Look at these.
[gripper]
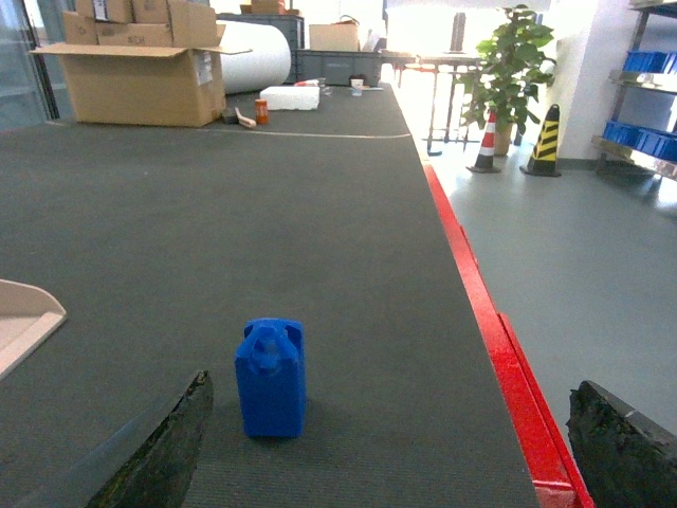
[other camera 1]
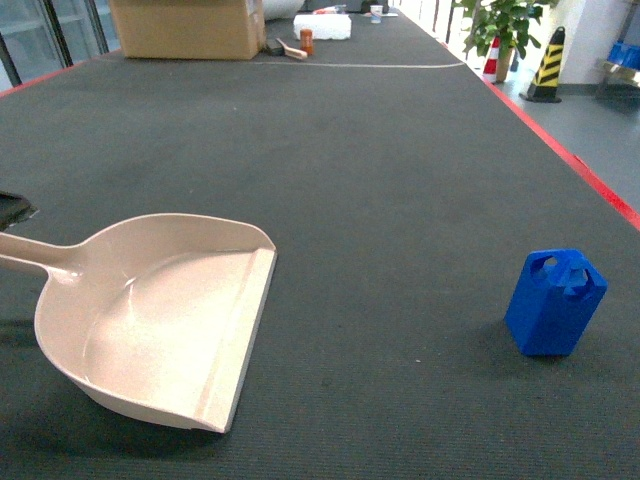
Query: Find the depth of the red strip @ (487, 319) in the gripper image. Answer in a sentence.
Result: The distance between the lens and the red strip @ (487, 319) in the gripper image is 0.474 m.
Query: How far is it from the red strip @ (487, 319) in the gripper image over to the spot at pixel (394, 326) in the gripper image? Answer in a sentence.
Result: The actual distance between the red strip @ (487, 319) in the gripper image and the spot at pixel (394, 326) in the gripper image is close to 0.109 m.
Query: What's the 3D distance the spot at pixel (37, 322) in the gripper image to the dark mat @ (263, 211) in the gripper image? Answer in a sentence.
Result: The spot at pixel (37, 322) in the gripper image and the dark mat @ (263, 211) in the gripper image are 0.403 m apart.
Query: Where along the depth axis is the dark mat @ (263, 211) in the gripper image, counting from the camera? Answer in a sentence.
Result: The camera sees the dark mat @ (263, 211) in the gripper image at a depth of 0.763 m.
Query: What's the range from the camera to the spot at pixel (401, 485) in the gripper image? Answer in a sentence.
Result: Along the camera's viewing axis, the spot at pixel (401, 485) in the gripper image is 0.286 m out.
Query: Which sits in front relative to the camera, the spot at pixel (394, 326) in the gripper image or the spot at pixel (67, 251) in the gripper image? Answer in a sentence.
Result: When the spot at pixel (394, 326) in the gripper image and the spot at pixel (67, 251) in the gripper image are compared by distance to the camera, the closer is the spot at pixel (394, 326) in the gripper image.
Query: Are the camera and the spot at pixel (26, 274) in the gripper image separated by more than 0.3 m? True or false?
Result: True
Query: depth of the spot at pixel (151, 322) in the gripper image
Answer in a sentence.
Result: The depth of the spot at pixel (151, 322) in the gripper image is 0.449 m.
